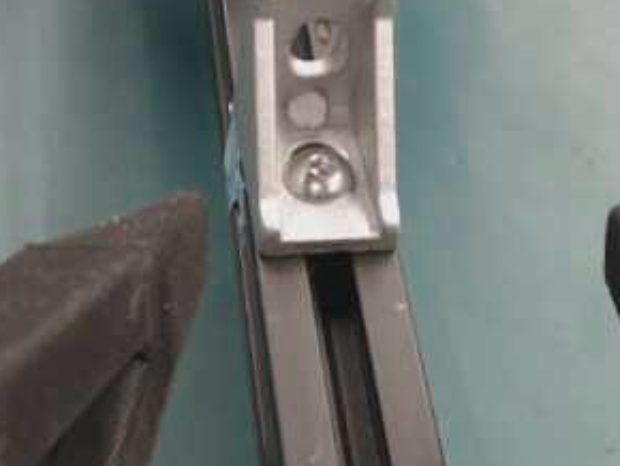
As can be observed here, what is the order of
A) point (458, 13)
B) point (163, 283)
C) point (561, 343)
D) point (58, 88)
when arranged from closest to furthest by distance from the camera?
point (163, 283) < point (561, 343) < point (58, 88) < point (458, 13)

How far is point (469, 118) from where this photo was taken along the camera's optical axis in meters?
0.255

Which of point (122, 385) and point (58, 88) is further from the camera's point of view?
point (58, 88)

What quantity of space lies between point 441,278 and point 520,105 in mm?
47

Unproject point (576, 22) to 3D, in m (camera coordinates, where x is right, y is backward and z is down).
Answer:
(0.055, -0.276, -0.043)

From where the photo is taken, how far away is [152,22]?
0.261 metres

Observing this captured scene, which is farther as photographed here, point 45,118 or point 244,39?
point 45,118

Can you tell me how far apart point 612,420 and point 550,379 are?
0.038 feet

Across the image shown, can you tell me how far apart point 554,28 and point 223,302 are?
0.099 m

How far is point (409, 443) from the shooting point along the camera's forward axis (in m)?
0.165

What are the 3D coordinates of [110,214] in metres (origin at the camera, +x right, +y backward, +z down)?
(-0.033, -0.230, -0.003)

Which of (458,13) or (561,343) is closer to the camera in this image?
(561,343)

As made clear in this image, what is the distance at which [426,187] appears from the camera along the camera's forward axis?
9.56 inches

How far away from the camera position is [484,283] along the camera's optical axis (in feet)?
0.755

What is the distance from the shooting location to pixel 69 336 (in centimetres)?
12.3

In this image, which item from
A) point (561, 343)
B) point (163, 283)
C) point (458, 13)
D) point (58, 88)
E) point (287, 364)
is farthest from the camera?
point (458, 13)

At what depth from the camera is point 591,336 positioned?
225 mm

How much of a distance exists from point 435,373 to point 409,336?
43 millimetres

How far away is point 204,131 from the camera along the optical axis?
0.801 ft

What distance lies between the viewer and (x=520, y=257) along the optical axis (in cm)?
23.4

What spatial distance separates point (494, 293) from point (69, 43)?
9.2 cm

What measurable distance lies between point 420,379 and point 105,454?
4.9cm

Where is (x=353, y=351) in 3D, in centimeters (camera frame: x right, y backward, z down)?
(0.6, -17.7, 1.5)
